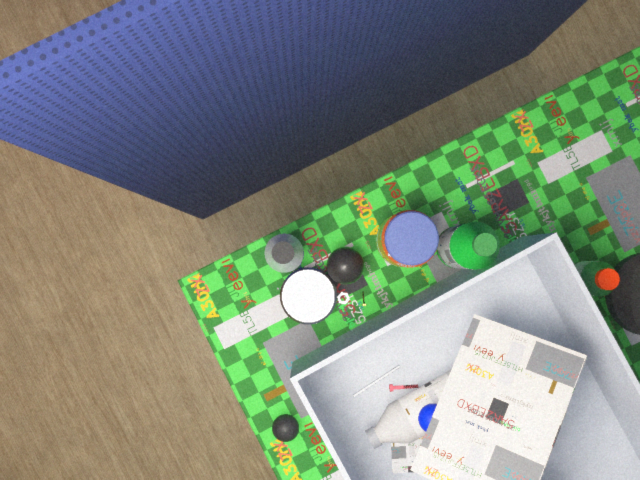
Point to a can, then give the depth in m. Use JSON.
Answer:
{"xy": [308, 295], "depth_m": 1.163}

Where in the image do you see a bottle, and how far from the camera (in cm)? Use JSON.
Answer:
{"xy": [597, 277], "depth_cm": 110.0}

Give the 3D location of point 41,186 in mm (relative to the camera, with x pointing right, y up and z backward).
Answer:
(-749, 144, -2110)

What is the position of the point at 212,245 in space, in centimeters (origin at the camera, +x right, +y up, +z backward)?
(-29.0, -1.5, -211.3)

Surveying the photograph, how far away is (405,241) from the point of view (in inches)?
42.92

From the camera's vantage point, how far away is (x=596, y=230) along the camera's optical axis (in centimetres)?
120.8

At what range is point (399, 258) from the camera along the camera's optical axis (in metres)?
1.089

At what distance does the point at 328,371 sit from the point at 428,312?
0.177 meters

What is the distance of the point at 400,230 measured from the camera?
1.090 meters

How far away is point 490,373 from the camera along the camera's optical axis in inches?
41.95

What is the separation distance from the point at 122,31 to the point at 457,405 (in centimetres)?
68.4

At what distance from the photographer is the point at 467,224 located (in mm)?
1067

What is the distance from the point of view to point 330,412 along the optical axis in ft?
3.907

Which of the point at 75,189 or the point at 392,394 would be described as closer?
the point at 392,394

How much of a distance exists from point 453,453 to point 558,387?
164mm

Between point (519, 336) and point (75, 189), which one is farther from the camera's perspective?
point (75, 189)

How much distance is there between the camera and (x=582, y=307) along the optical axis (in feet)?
3.513

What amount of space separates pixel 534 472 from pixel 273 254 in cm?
43.8

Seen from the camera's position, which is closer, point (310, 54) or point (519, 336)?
point (310, 54)
